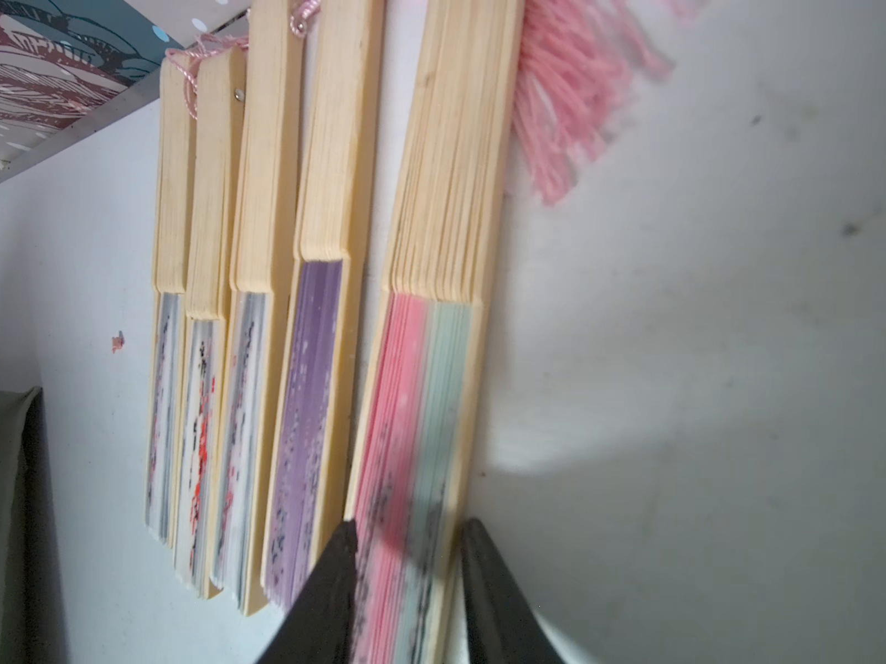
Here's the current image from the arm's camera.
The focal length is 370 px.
The maximum extent of the purple fan located at (304, 401) is roughly 11 centimeters.
From the viewpoint of this photo, the pink-and-green fan located at (427, 401) is 10 centimeters away.
The z-distance from the camera to the purple fan located at (304, 401) is 12 centimeters.
